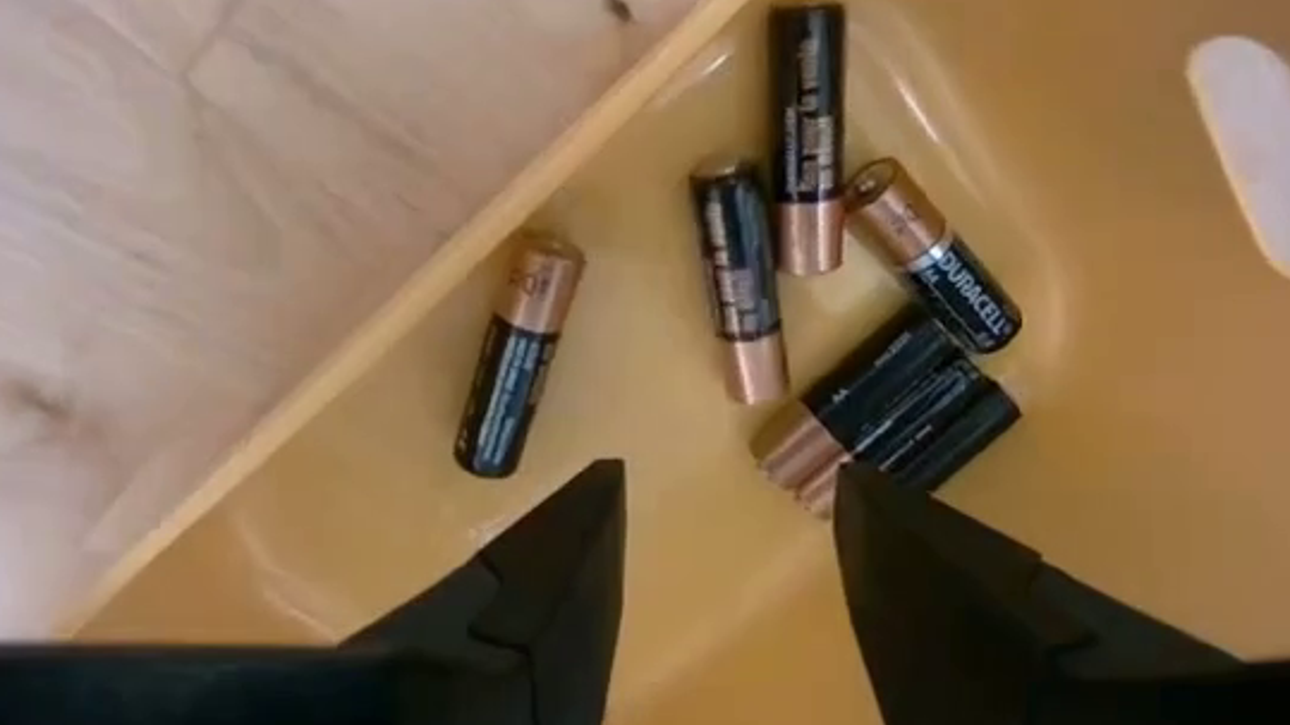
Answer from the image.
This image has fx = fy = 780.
Would the copper-ended battery near x=539, y=290 go between two walls 30 mm apart?
a. No
b. Yes
b.
Measure the straight-line distance from the copper-ended battery near x=539, y=290 to the dark battery near x=805, y=25.
a. 268 mm
b. 65 mm
c. 132 mm
b.
Length of the dark battery near x=805, y=25 (longest side)?
a. 26 mm
b. 48 mm
b.
From this photo, how wide is the dark battery near x=805, y=25? Use mm.
12 mm
Checking: how far is the dark battery near x=805, y=25 from my camera right now?
a. 54 mm
b. 84 mm
c. 35 mm
d. 132 mm
d.
